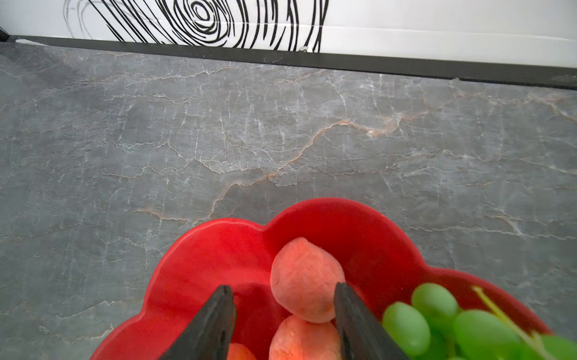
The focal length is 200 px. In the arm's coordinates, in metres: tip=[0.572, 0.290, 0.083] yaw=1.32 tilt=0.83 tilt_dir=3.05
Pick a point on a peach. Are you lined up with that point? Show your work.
Peach: at (307, 273)
Going straight down, the gripper lands at: (289, 289)
Error right in the picture ≈ 0.010 m
Error up in the picture ≈ 0.008 m
Picture right, in the arm's axes = (cos(yaw), sin(yaw)) = (cos(1.32), sin(1.32)) = (0.248, 0.969)
Picture up, in the arm's axes = (-sin(yaw), cos(yaw)) = (-0.969, 0.248)
Move = error right × picture right + error up × picture up = 0.010 × (0.248, 0.969) + 0.008 × (-0.969, 0.248) = (-0.005, 0.012) m
Target = tip + move = (0.572, 0.290) + (-0.005, 0.012) = (0.567, 0.302) m
Length of the move = √((-0.005)² + 0.012²) = 0.013 m
Lined up (within 0.02 m)? 0.013 < 0.02, so yes
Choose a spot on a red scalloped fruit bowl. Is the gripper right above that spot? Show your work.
Red scalloped fruit bowl: at (227, 250)
Going straight down, the gripper lands at: (289, 289)
Error right in the picture ≈ -0.043 m
Error up in the picture ≈ 0.019 m
Picture right, in the arm's axes = (cos(yaw), sin(yaw)) = (cos(1.32), sin(1.32)) = (0.248, 0.969)
Picture up, in the arm's axes = (-sin(yaw), cos(yaw)) = (-0.969, 0.248)
Move = error right × picture right + error up × picture up = -0.043 × (0.248, 0.969) + 0.019 × (-0.969, 0.248) = (-0.029, -0.037) m
Target = tip + move = (0.572, 0.290) + (-0.029, -0.037) = (0.543, 0.253) m
Length of the move = √((-0.029)² + (-0.037)²) = 0.047 m
Lined up (within 0.02 m)? 0.047 ≥ 0.02, so no
